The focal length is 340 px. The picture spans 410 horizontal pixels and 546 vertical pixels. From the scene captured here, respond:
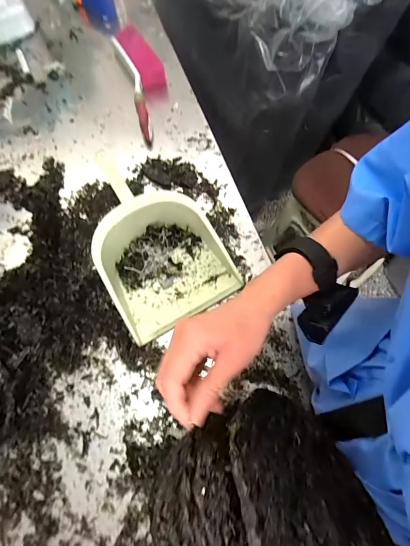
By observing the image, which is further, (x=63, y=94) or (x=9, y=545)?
(x=63, y=94)

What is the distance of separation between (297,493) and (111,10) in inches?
46.46

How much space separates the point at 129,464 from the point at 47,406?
0.562ft

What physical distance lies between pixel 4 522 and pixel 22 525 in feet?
0.094

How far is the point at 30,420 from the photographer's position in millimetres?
568

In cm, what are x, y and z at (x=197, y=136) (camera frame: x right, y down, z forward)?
(-1.7, -30.6, 75.9)

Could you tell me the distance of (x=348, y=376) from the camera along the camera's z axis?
1.214 ft

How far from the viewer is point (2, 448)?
1.823ft

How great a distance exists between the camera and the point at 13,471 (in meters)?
0.543

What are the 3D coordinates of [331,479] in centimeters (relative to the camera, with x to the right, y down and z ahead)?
(11.9, 19.4, 31.9)

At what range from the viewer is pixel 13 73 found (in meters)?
0.864

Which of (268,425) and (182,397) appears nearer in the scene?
(182,397)

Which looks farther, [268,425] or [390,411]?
[268,425]

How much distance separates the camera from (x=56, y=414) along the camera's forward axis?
57.1 cm

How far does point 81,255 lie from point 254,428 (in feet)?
1.677

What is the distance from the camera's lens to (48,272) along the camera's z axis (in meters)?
0.642

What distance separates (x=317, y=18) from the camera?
0.704 metres

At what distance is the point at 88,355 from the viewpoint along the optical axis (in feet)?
1.979

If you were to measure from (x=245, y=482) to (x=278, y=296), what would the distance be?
14.5 centimetres

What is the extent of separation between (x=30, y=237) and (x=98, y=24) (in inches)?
28.52

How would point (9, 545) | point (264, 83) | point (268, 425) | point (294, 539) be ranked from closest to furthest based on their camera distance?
1. point (294, 539)
2. point (268, 425)
3. point (9, 545)
4. point (264, 83)

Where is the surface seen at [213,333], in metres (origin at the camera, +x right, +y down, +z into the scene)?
(0.007, 0.048, 0.270)

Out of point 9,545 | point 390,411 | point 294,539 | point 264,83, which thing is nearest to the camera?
point 294,539
